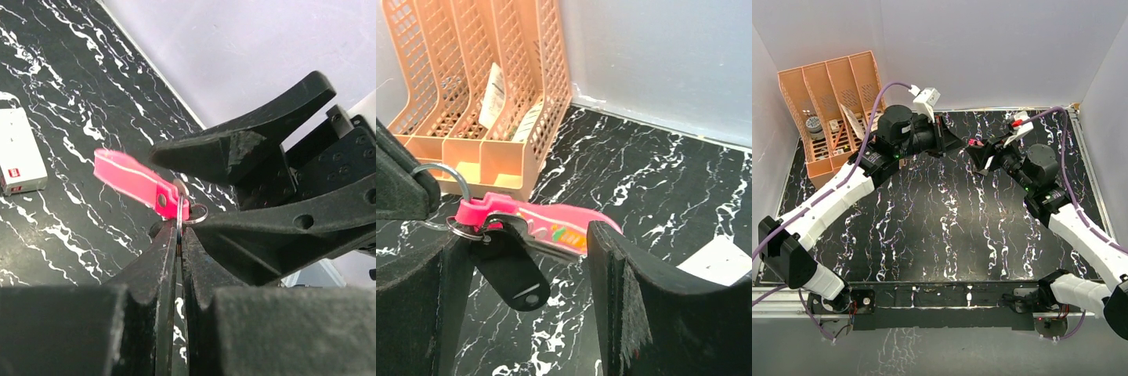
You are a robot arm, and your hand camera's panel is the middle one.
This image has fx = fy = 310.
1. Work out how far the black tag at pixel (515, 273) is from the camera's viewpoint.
14.1 cm.
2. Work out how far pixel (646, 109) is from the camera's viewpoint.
63.0 cm.
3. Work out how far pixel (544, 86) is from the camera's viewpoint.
56.5 cm.
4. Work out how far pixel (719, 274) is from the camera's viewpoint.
37.7 cm.
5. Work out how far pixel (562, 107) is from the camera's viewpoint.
67.5 cm.
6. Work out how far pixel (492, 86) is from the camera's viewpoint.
65.3 cm.
